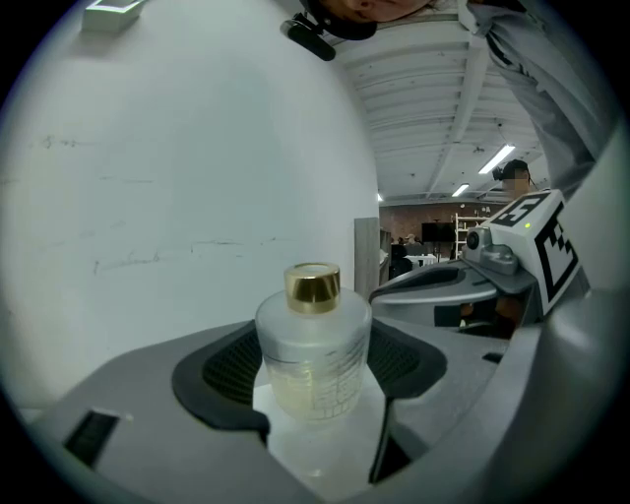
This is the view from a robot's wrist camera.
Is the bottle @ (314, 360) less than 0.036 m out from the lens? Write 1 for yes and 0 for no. 0
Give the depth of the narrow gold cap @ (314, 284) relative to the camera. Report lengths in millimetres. 64 mm.
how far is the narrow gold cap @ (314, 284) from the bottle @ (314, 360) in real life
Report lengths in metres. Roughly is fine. 0.04 m.
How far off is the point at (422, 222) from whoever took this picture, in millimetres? 4601 mm.
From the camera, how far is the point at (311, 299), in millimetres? 65 mm.
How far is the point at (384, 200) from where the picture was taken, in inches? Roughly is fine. 193 in.
